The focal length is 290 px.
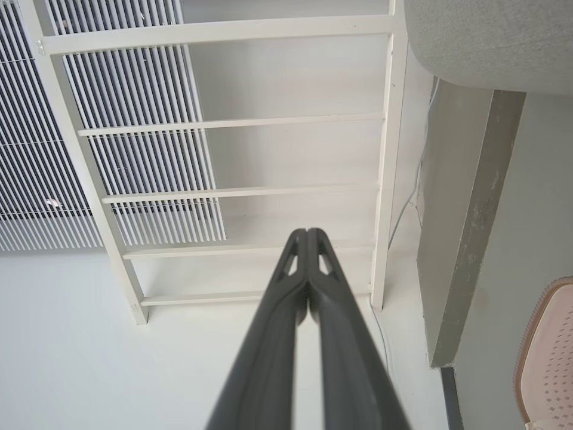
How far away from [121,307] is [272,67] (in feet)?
3.225

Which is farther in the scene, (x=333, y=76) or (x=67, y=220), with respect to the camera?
(x=67, y=220)

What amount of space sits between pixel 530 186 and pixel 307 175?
0.662 metres

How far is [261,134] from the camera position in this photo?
39.70 inches

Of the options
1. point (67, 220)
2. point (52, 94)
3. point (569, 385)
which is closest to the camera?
point (569, 385)

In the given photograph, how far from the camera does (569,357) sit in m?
0.411

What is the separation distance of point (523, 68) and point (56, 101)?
3.124 ft

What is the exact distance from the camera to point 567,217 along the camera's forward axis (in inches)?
18.82

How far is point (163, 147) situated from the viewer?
2.750 ft

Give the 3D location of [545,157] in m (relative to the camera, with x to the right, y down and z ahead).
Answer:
(0.500, -0.111, 0.522)

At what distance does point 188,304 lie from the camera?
1.057m

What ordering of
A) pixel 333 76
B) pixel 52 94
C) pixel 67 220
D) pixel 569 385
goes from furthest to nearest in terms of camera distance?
pixel 67 220
pixel 333 76
pixel 52 94
pixel 569 385

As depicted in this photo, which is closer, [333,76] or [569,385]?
[569,385]

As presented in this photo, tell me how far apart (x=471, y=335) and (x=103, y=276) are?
126.6 cm

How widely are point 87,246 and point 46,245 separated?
0.544 feet

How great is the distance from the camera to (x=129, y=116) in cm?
79.9

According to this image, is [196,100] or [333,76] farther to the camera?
[333,76]

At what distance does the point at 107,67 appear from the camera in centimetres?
75.2

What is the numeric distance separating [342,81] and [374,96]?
0.117m

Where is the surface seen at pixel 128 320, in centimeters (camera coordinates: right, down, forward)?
(-55.7, 37.4, 105.5)

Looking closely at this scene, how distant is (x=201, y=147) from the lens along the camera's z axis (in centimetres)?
83.7

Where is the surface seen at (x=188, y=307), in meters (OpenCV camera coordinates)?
(-0.343, 0.328, 1.057)

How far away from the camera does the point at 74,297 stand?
1092mm
